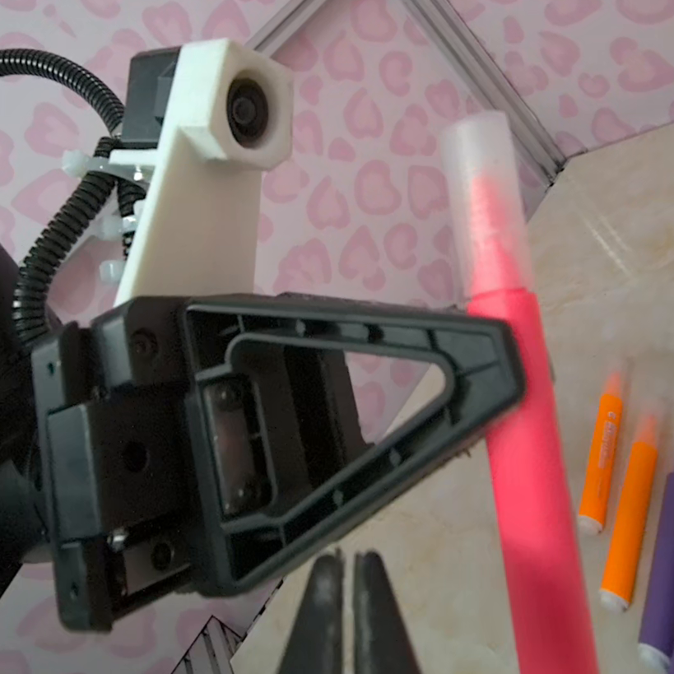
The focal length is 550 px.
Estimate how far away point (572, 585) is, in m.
0.107
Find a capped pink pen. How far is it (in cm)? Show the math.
Pixel: (530, 458)
Edge pixels: (487, 446), (559, 435)
Span in pixels = sqrt((559 - 487)**2 + (446 - 435)**2) = 73 px
True span ~ 1.4 cm
Distance = focal length * true span / span in pixels = 550 * 1.4 / 73 = 10.5 cm
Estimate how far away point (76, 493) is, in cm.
12.1
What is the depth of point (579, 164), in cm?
74.4
